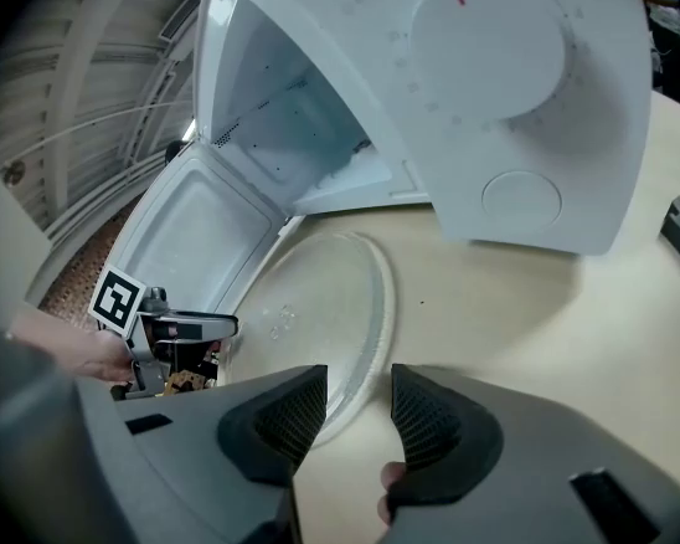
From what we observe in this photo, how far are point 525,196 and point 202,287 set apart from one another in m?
0.432

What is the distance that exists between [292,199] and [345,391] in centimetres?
31.8

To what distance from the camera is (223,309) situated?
338mm

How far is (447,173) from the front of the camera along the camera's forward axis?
8.0 cm

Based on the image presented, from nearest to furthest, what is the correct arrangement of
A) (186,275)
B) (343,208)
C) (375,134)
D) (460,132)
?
(460,132) → (375,134) → (343,208) → (186,275)

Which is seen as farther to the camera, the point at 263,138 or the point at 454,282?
the point at 263,138

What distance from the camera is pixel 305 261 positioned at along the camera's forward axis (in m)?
0.255

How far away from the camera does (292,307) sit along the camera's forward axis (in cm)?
22.0

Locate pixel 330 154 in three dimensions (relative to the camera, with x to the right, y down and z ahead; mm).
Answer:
(-25, -259, 378)

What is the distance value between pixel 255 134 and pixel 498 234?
0.413 metres

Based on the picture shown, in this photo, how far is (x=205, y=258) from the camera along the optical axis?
312mm

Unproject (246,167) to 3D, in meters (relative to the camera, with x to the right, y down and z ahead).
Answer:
(-0.174, -0.190, 0.304)

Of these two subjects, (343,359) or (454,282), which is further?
(343,359)

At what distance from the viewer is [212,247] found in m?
0.315

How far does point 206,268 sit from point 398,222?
339mm

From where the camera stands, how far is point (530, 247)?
0.270 feet

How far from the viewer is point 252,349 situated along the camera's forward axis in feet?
0.762

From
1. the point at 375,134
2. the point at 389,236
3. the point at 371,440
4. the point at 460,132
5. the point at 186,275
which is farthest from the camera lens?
the point at 186,275

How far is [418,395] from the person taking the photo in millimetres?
69

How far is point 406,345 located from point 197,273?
0.366 metres

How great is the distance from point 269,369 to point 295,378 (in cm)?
13.4

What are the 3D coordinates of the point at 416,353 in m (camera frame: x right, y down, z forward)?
(0.046, 0.050, 0.104)
